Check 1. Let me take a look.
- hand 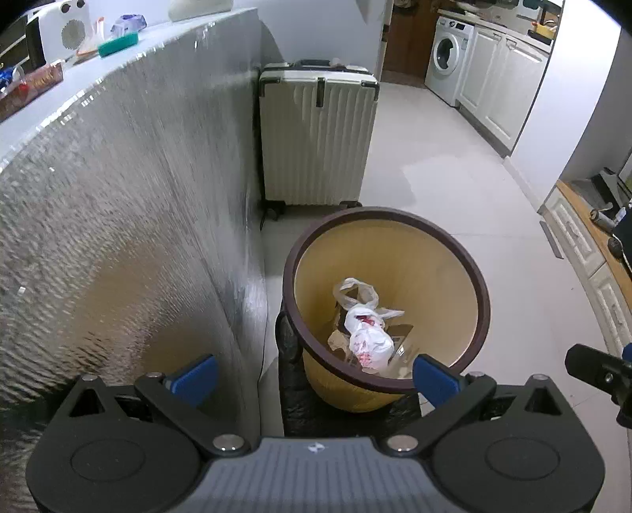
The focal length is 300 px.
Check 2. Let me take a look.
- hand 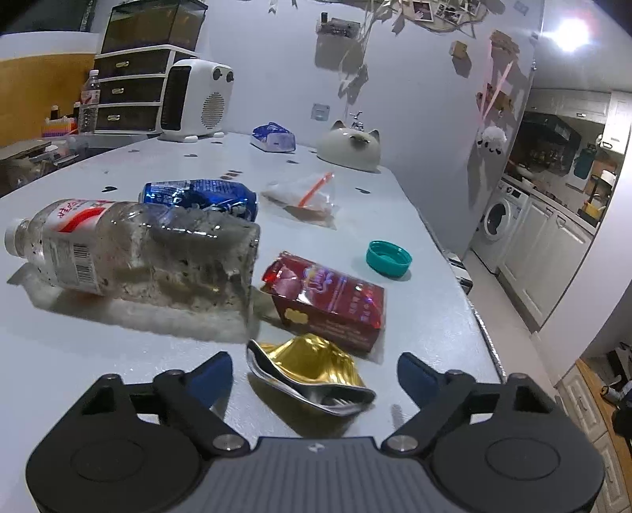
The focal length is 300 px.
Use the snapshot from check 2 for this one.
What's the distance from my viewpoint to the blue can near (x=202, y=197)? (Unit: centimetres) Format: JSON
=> {"result_cm": 22.5}
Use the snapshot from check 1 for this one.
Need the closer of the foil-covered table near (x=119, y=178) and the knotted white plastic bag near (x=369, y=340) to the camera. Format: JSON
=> {"result": "foil-covered table"}
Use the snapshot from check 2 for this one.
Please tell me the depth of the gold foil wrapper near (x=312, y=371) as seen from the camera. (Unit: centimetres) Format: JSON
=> {"result_cm": 15.0}
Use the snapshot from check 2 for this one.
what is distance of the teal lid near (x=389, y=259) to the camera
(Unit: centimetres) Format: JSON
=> {"result_cm": 31.2}
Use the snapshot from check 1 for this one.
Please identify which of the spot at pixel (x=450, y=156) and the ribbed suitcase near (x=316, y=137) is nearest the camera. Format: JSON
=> {"result": "ribbed suitcase near (x=316, y=137)"}
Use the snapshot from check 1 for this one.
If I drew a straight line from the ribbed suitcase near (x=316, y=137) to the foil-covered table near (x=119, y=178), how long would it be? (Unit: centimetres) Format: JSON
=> {"result_cm": 79.9}
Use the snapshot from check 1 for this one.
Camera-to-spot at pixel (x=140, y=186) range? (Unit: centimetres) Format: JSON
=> {"result_cm": 14.2}
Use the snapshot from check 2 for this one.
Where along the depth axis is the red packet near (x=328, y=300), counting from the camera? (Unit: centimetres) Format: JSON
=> {"result_cm": 19.5}
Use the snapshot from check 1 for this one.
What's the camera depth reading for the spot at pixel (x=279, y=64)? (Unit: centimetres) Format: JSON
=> {"result_cm": 72.3}
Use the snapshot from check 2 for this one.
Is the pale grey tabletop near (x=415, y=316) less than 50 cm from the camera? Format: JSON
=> {"result": true}
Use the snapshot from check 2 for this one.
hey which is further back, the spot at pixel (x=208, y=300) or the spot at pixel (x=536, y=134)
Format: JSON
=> {"result": "spot at pixel (x=536, y=134)"}
